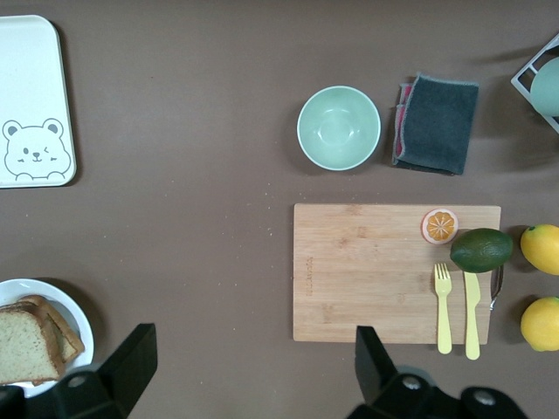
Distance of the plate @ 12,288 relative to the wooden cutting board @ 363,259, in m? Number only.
0.603
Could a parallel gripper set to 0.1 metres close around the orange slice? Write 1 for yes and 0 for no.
1
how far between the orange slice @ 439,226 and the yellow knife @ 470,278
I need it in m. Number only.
0.104
